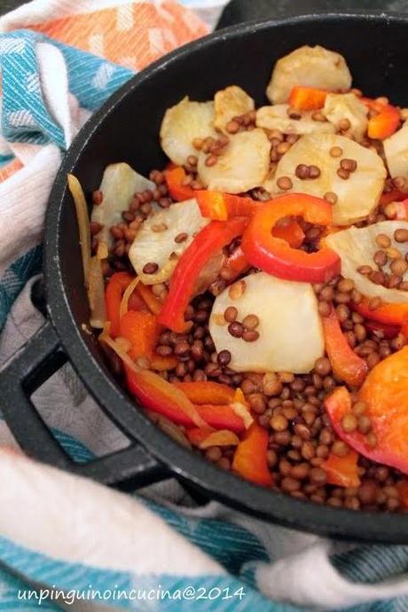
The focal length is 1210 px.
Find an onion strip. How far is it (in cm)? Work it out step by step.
Location: (82, 223)
Edge pixels: (72, 174), (87, 286)
Size in the image = sqrt((87 - 72)^2 + (286 - 174)^2) = 113 px
Real size: about 5.2 cm
Depth = focal length * real size / size in the image = 1210 * 5.2 / 113 = 55.7 cm
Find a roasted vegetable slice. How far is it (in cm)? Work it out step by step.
Location: (270, 325)
Edge pixels: (213, 306), (323, 343)
Size in the image = sqrt((323 - 213)^2 + (343 - 306)^2) = 116 px
Real size: about 5.2 cm
Depth = focal length * real size / size in the image = 1210 * 5.2 / 116 = 54.2 cm
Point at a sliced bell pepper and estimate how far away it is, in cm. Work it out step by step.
Location: (179, 404)
Edge pixels: (126, 380), (243, 430)
Size in the image = sqrt((243 - 126)^2 + (430 - 380)^2) = 127 px
Real size: about 5.5 cm
Depth = focal length * real size / size in the image = 1210 * 5.5 / 127 = 52.4 cm
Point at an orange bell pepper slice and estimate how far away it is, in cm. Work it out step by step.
Location: (194, 268)
Edge pixels: (162, 324), (237, 217)
Size in the image = sqrt((237 - 162)^2 + (324 - 217)^2) = 131 px
Real size: about 5.9 cm
Depth = focal length * real size / size in the image = 1210 * 5.9 / 131 = 54.5 cm
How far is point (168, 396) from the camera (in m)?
0.524
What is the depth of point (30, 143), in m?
0.618
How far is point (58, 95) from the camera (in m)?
0.605
